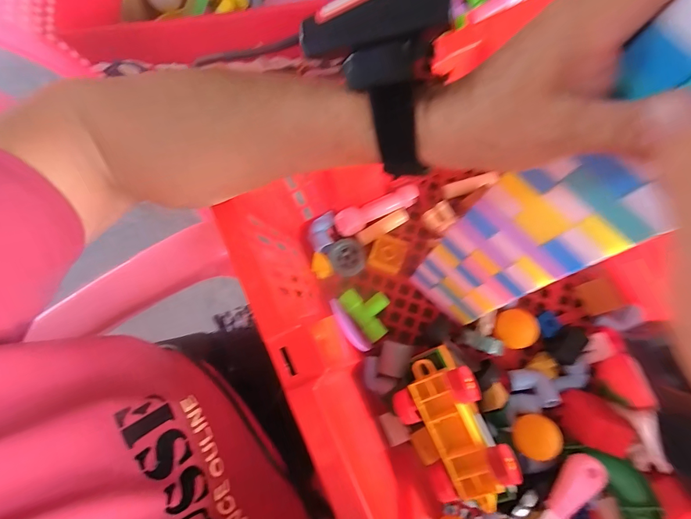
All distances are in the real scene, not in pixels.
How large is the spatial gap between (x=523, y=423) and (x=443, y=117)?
29.5cm

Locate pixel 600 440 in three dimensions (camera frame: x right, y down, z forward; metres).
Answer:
(0.217, 0.154, 0.317)

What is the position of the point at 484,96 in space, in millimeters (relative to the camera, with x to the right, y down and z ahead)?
(61, -71, 162)

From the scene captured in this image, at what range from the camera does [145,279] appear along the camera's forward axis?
14.43 inches

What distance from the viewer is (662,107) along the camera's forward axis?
0.12 metres

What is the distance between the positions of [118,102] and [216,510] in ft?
0.82

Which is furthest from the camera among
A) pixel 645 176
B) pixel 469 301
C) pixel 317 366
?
pixel 469 301

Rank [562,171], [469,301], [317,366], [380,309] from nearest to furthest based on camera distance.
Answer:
[562,171] < [317,366] < [469,301] < [380,309]

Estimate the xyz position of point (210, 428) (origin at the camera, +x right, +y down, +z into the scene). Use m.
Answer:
(-0.091, 0.114, 0.254)

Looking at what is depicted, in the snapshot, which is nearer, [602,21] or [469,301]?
[602,21]

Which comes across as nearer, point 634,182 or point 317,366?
point 634,182

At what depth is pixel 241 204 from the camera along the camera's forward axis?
26.9 cm

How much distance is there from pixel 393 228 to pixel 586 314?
211 mm

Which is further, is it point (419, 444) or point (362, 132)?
point (419, 444)

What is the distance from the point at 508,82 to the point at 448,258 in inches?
6.91

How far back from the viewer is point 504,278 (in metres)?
0.28

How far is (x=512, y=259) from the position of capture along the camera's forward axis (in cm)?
25.8

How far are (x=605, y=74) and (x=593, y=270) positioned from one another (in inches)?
10.90

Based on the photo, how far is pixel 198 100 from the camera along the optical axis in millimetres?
206

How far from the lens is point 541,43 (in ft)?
0.47

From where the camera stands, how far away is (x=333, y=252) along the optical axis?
15.35 inches

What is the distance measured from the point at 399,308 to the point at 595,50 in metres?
0.28

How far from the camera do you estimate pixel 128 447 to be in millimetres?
211
